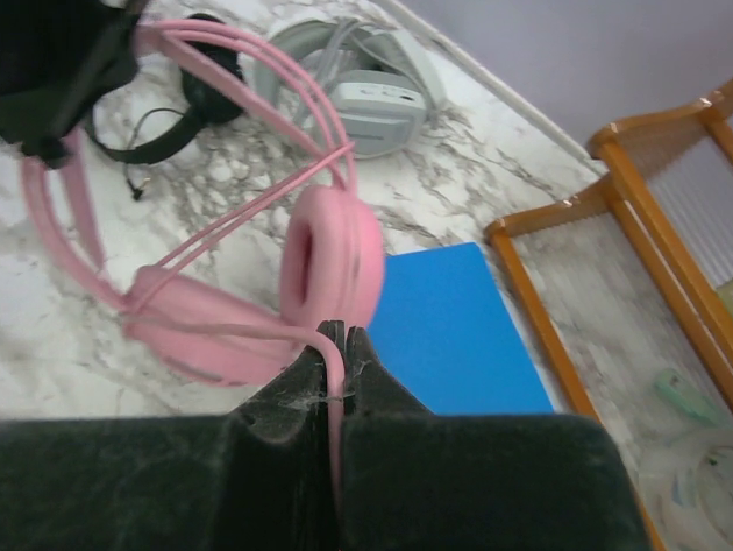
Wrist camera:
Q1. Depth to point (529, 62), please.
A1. roughly 22.6 in

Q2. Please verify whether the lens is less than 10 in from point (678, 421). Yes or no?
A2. no

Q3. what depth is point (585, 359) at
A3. roughly 18.4 in

